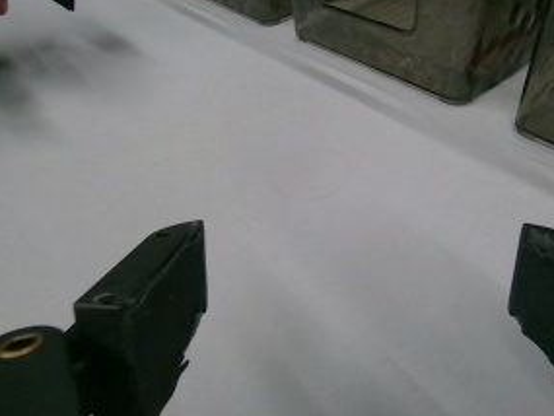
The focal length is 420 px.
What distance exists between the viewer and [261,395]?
0.446 feet

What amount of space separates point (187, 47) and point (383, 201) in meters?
0.22

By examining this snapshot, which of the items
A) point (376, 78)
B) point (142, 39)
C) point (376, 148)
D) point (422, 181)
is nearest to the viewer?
point (422, 181)

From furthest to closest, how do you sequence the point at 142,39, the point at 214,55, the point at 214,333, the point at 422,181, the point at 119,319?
1. the point at 142,39
2. the point at 214,55
3. the point at 422,181
4. the point at 214,333
5. the point at 119,319

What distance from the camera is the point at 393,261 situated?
6.43 inches

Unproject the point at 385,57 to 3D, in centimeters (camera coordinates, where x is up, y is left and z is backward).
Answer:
(9.0, -6.5, -24.9)

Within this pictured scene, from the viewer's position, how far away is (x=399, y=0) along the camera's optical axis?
0.34 metres

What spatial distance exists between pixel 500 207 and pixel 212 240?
0.411 ft

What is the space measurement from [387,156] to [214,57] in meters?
0.17

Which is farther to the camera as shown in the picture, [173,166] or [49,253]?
[173,166]

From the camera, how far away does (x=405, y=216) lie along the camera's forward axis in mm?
178

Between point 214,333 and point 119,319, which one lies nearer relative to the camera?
point 119,319

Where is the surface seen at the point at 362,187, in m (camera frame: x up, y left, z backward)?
(0.010, -0.040, -0.195)

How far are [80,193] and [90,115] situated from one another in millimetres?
76

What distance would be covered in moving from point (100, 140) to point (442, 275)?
204 mm

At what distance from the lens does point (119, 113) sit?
0.28 m

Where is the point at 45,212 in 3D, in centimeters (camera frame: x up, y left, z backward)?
(-0.3, 11.3, -21.8)

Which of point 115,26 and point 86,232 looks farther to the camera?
point 115,26

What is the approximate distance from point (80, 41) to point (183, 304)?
35.7cm

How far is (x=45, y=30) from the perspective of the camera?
398 mm

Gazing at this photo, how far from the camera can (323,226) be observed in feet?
0.60

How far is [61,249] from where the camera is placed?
0.648ft

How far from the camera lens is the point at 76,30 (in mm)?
389
